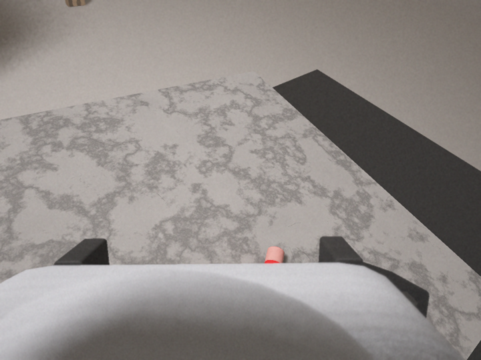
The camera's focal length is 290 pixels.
Q1. Which horizontal and vertical shift centers the end effector on the surface at (128, 149)?
(a) 11.1 cm left and 2.4 cm up
(b) 11.1 cm left and 2.4 cm down
(c) 11.1 cm right and 2.4 cm up
(d) 11.1 cm right and 2.4 cm down
A1. a

Q2. How far is the surface at (153, 182) from the end effector fingertips?
(a) 19.4 cm
(b) 10.2 cm
A2. a

Q3. Is the gripper pointing at the surface at (116, 236) tightly enough, meaning within 5 cm?
(a) Yes
(b) No
A3. b

